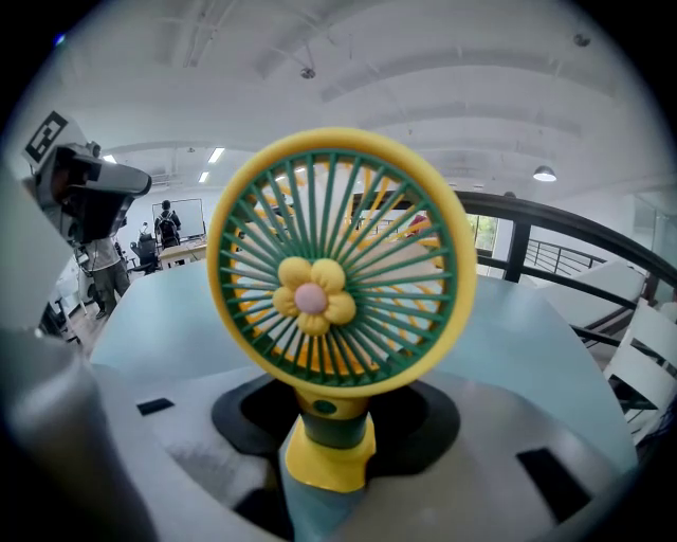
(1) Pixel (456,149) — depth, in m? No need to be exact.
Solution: About 3.23 m from the camera.
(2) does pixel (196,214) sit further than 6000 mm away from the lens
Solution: No.
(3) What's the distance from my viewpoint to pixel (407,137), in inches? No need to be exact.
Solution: Maybe 131 in.
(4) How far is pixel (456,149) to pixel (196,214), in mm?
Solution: Around 7083 mm, point to point.
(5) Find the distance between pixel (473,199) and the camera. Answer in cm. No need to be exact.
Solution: It's roughly 42 cm from the lens.
